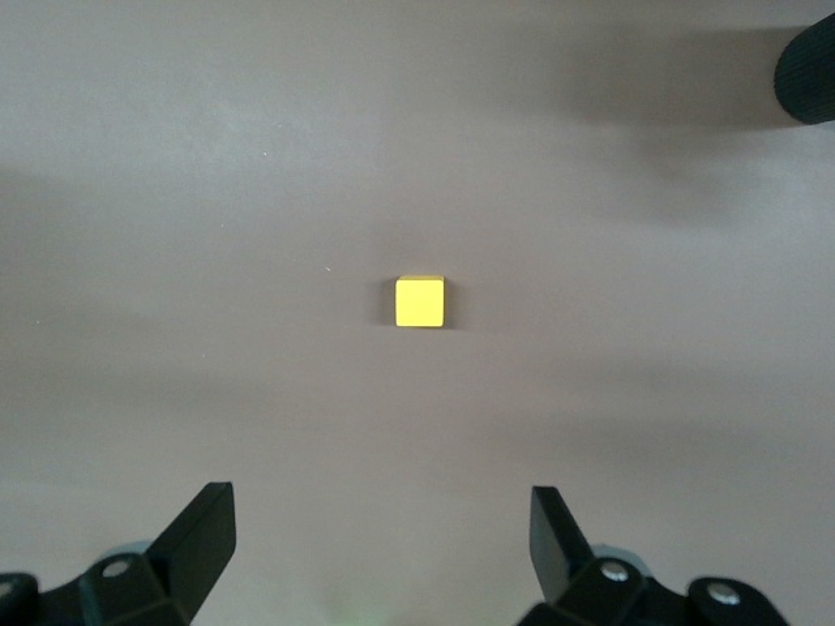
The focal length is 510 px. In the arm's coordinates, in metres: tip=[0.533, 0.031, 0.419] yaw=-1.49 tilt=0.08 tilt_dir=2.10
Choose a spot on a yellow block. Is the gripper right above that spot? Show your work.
Yellow block: at (420, 300)
Going straight down, the gripper lands at: (432, 318)
Error right in the picture ≈ -0.012 m
Error up in the picture ≈ 0.019 m
Picture right, in the arm's axes = (cos(yaw), sin(yaw)) = (cos(-1.49), sin(-1.49)) = (0.081, -0.997)
Picture up, in the arm's axes = (-sin(yaw), cos(yaw)) = (0.997, 0.081)
Move = error right · picture right + error up · picture up = -0.012 · (0.081, -0.997) + 0.019 · (0.997, 0.081) = (0.018, 0.014) m
New position = tip + move = (0.533, 0.031) + (0.018, 0.014) = (0.551, 0.045) m
Distance to move = √(0.018² + 0.014²) = 0.023 m
Lined up (within 0.02 m)? 0.023 ≥ 0.02, so no
